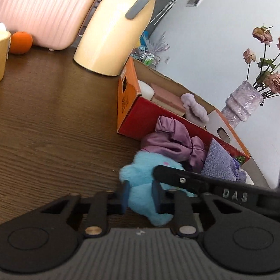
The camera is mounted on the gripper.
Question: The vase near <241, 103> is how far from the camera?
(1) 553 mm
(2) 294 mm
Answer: 1

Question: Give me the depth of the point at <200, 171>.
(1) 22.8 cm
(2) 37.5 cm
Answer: 1

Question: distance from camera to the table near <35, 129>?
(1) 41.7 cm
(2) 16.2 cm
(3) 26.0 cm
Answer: 2

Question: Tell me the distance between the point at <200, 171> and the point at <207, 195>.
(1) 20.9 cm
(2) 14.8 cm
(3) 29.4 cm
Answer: 2

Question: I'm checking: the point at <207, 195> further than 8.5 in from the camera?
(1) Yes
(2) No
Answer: 2

